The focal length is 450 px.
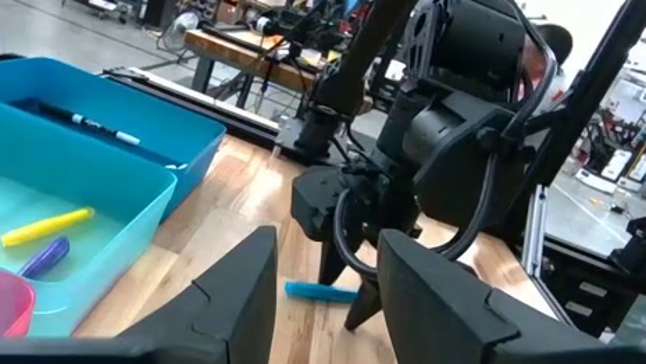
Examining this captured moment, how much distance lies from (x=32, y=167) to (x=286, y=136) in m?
0.441

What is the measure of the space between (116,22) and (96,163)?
185.63 inches

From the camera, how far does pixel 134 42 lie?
401.2 centimetres

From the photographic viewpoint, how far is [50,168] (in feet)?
1.292

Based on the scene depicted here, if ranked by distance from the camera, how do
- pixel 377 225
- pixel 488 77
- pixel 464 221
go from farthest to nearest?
pixel 377 225, pixel 488 77, pixel 464 221

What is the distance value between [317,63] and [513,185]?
1.553 meters

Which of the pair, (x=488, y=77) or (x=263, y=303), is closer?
(x=263, y=303)

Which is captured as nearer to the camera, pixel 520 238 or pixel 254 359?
pixel 254 359

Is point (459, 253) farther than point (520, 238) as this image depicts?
No

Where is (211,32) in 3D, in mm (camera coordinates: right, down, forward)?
(-429, -575, 1697)

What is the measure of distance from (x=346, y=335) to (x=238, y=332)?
1.177 feet

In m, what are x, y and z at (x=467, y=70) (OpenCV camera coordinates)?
(0.102, -0.080, 0.326)

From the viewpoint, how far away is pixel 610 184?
4.181 metres

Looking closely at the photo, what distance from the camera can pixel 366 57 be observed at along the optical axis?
64.1 centimetres

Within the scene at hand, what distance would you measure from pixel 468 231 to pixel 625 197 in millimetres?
4629

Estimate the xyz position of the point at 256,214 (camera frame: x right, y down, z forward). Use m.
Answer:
(-0.081, 0.039, 0.536)

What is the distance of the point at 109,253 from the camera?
0.945 ft

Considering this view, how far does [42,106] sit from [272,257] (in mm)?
593

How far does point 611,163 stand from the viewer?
4168mm

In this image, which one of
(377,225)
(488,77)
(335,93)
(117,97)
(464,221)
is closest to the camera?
(464,221)

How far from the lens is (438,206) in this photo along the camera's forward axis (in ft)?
0.918

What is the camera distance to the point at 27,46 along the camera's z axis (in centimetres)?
286.4

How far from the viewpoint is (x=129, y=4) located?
4.525 meters
